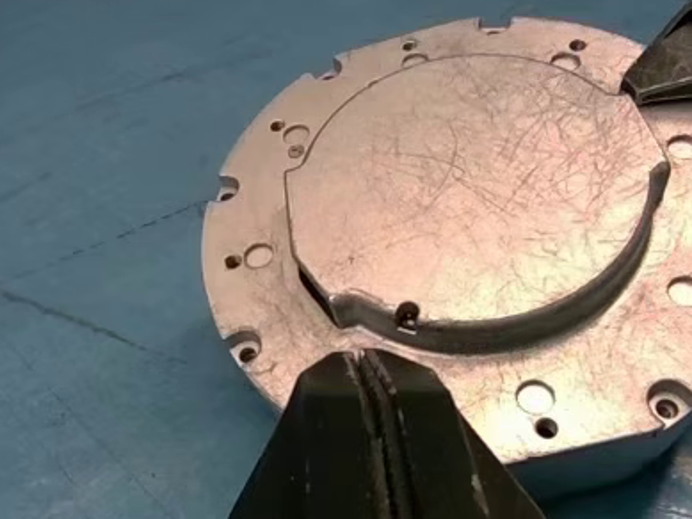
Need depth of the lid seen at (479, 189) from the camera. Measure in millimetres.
124 millimetres
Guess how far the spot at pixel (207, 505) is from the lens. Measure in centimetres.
12 centimetres
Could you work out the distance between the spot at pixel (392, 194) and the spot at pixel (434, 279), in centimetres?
2 centimetres
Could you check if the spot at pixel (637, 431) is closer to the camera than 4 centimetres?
no
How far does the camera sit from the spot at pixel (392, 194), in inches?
5 inches
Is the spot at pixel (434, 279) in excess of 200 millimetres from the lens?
no
